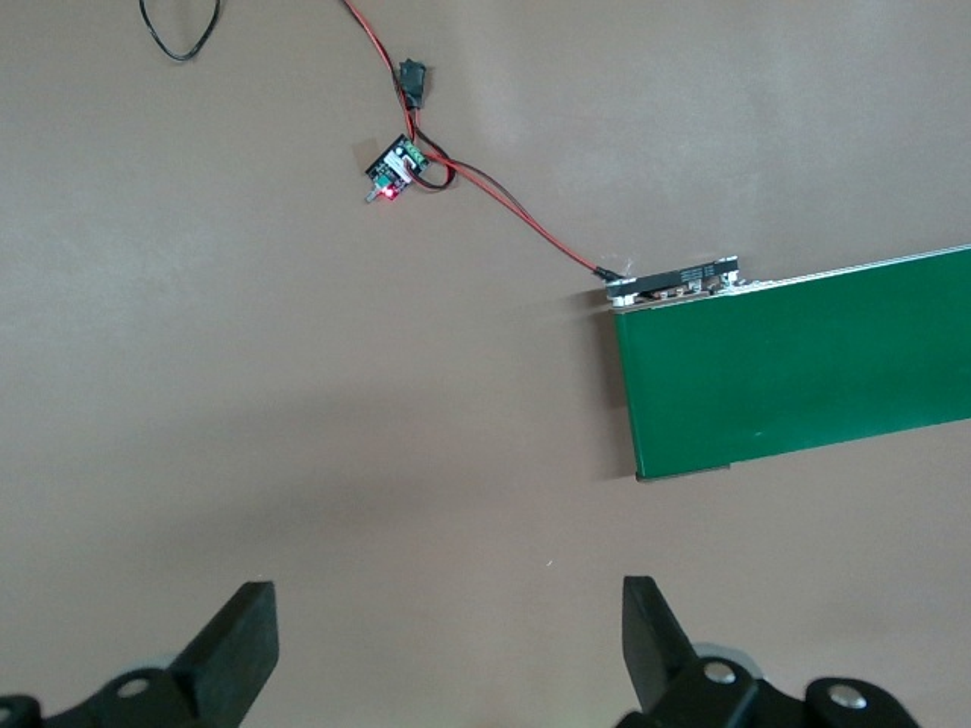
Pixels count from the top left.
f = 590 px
The actual length of the small circuit board seen at (402, 160) is close to 6.6cm.
The z-distance from the camera to the small circuit board seen at (402, 160) is 52.7cm.
The true width of the small circuit board seen at (402, 160) is 3.3cm.
